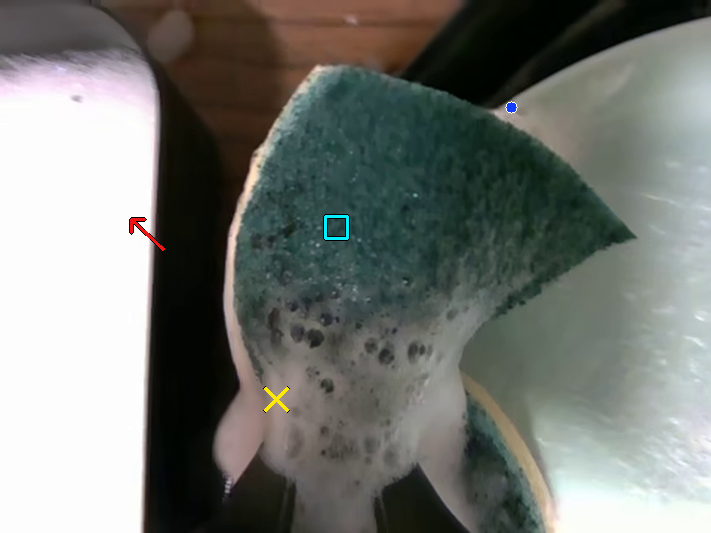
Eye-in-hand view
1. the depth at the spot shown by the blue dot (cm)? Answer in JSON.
{"estimate_cm": 11.6}
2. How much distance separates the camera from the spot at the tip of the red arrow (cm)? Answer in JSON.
{"estimate_cm": 10.1}
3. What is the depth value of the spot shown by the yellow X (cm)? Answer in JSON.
{"estimate_cm": 7.7}
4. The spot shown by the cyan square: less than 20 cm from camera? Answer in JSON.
{"estimate": true}
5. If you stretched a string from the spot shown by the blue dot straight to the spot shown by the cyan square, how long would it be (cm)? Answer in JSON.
{"estimate_cm": 6.3}
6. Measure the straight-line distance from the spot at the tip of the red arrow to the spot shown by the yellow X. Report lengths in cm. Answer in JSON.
{"estimate_cm": 5.4}
